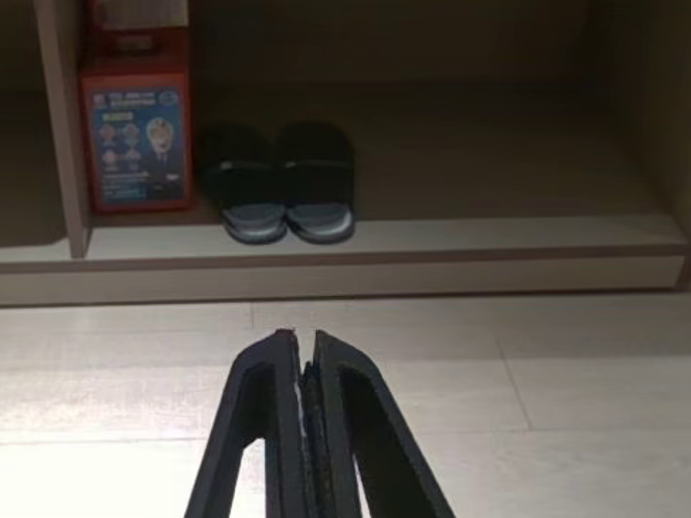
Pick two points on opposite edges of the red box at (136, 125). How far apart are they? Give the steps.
Actual span ≈ 19.8 cm
Edge pixels: (133, 53), (140, 210)
Span in the image = sqrt((140 - 133)^2 + (210 - 53)^2) = 157 px
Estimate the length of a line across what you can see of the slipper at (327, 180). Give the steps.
Actual span ≈ 10.0 cm
Edge pixels: (282, 186), (352, 178)
Span in the image = sqrt((352 - 282)^2 + (186 - 178)^2) = 70 px
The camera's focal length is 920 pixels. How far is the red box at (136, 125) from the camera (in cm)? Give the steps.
Distance = focal length * actual span / span in the image = 920 * 19.8 / 157 = 116.0 cm
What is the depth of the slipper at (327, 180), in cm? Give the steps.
Distance = focal length * actual span / span in the image = 920 * 10.0 / 70 = 131.4 cm
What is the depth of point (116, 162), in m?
1.198
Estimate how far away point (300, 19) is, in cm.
146.5
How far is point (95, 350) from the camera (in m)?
1.159
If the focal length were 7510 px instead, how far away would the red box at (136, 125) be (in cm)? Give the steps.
Distance = focal length * actual span / span in the image = 7510 * 19.8 / 157 = 947.1 cm
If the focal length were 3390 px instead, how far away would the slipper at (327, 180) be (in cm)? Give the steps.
Distance = focal length * actual span / span in the image = 3390 * 10.0 / 70 = 484.3 cm
